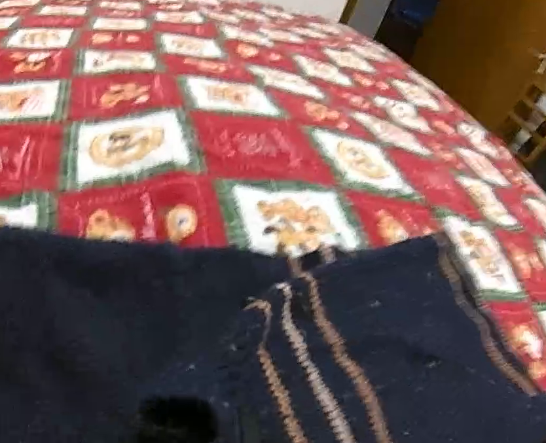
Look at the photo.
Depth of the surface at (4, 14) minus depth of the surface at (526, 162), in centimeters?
-131.6 cm
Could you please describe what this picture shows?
A dark navy piece of fabric with tan and whitish stitching lies on a red, white and green checkered cloth with printed pictures, with brown wooden furniture in the background.
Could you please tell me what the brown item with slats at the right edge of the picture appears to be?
It appears to be part of a wooden chair.
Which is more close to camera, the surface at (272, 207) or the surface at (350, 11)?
the surface at (272, 207)
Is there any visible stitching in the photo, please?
Yes, there is.
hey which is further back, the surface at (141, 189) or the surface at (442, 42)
the surface at (442, 42)
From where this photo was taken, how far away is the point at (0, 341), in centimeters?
11.6 cm
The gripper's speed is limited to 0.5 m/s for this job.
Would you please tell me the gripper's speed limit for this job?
0.5 m/s
